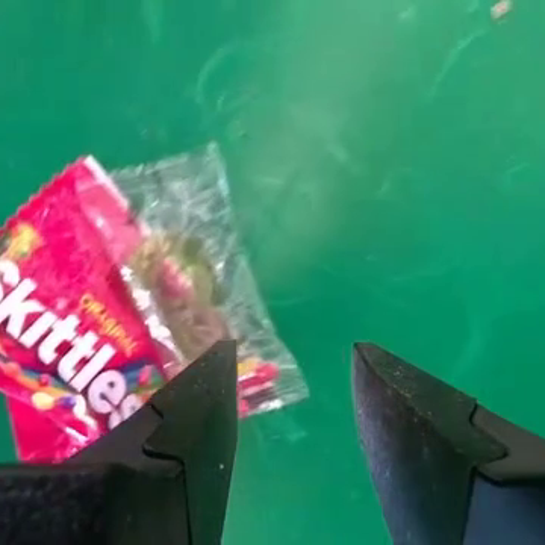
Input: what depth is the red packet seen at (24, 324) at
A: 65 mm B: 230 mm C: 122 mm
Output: C
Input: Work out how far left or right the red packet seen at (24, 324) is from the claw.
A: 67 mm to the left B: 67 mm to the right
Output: A
